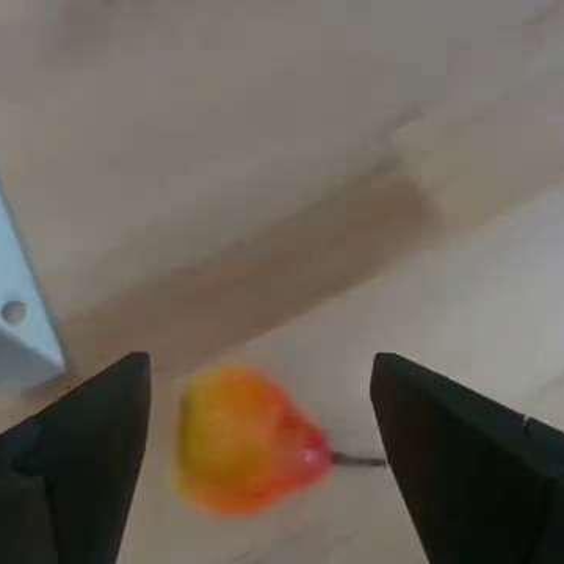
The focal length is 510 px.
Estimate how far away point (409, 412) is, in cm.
8.9
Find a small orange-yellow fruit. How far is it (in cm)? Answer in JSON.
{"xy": [242, 445], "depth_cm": 10.3}
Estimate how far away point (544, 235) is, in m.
0.141
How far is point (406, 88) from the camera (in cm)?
15.6
